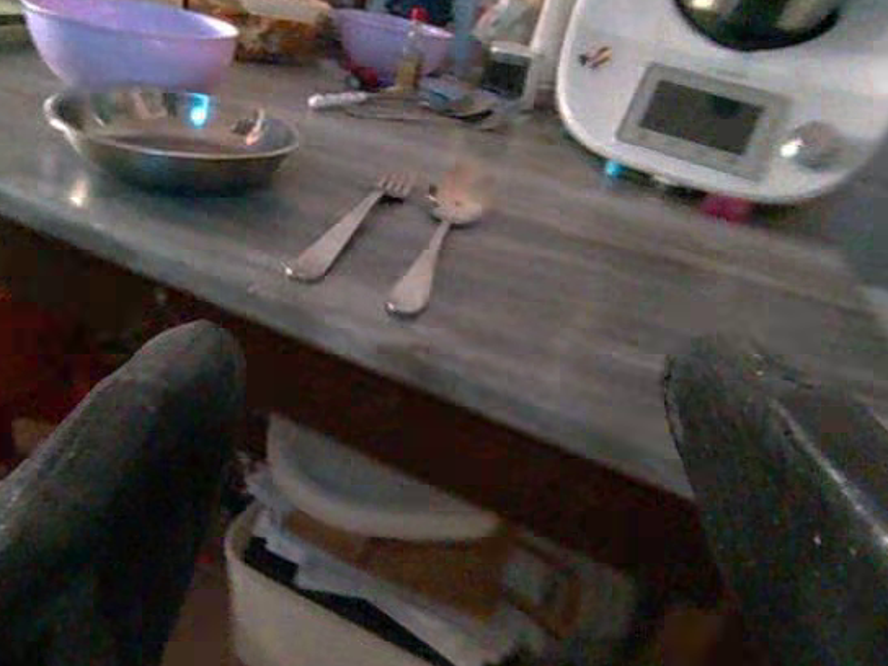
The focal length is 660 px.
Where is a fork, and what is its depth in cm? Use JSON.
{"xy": [310, 266], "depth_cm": 31.0}
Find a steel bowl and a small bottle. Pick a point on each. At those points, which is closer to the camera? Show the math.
Steel bowl: at (139, 131), depth ≈ 41.3 cm
Small bottle: at (408, 67), depth ≈ 69.9 cm
Compare the depths: 41.3 < 69.9
Closer to the camera: steel bowl
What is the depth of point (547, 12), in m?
0.768
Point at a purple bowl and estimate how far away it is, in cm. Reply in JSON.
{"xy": [97, 41], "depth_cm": 40.4}
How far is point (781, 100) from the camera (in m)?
0.549
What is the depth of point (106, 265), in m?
0.337
